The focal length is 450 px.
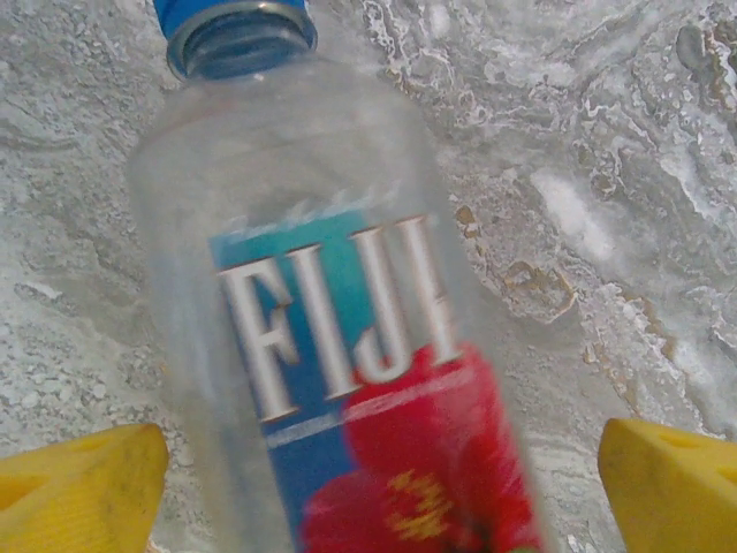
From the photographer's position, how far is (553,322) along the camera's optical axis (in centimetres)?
13.0

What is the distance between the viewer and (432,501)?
0.225 feet

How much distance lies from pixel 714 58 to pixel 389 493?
168 mm

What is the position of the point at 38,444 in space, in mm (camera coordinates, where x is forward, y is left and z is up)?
(110, 83, -41)

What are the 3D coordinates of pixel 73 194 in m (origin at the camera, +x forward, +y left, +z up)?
(0.116, 0.078, 0.022)

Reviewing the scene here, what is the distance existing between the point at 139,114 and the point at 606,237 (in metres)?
0.137

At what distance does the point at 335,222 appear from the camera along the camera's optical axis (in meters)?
0.069

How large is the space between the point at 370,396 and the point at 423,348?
1.1 cm

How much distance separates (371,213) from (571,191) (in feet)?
0.290

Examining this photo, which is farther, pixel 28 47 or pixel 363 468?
pixel 28 47

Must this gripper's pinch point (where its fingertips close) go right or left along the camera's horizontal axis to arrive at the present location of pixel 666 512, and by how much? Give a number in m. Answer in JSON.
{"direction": "right", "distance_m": 0.046}

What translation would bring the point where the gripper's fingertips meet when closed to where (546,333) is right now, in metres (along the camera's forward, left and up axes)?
(0.036, -0.048, 0.019)

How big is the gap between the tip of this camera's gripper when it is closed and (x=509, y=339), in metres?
0.054

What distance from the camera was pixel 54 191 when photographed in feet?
0.380

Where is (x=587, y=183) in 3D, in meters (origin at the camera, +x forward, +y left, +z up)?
(0.135, -0.064, 0.028)

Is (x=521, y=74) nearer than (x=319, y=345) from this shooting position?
No

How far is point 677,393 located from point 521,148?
86 mm

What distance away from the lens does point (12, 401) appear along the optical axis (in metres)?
0.110

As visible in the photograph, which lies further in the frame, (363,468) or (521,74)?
(521,74)

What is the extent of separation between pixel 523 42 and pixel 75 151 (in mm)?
131

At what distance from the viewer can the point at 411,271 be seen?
0.230 feet

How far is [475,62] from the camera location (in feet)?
0.440

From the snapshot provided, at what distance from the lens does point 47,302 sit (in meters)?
0.113

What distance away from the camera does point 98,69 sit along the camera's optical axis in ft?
0.394

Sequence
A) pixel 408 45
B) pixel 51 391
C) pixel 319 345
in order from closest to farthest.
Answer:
pixel 319 345, pixel 51 391, pixel 408 45

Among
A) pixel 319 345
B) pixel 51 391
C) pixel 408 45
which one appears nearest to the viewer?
pixel 319 345

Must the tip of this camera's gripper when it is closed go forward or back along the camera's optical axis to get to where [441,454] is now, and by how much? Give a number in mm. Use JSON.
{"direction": "back", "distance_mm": 24}
